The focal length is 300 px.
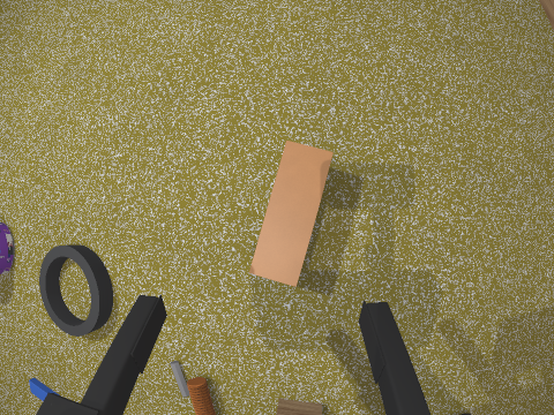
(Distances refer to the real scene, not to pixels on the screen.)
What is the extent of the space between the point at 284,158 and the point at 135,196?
6.37 inches

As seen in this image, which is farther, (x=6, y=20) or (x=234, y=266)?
(x=6, y=20)

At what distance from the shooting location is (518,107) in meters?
0.24

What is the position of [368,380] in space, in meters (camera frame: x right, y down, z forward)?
(0.086, 0.163, 0.235)

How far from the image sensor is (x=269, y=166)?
10.21 inches

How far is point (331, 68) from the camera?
0.854 ft

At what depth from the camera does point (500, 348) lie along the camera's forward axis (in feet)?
0.72

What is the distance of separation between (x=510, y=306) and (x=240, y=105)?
34.0 cm

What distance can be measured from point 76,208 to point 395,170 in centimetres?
33.5

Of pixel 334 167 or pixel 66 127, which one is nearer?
pixel 334 167

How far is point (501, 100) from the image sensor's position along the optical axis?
239 mm

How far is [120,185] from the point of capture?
0.28 m

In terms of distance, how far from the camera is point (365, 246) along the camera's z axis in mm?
246

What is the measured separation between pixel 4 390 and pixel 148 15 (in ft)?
2.12

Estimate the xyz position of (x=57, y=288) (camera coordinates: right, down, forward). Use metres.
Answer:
(-0.259, 0.096, 0.271)

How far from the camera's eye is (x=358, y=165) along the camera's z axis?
0.824 feet
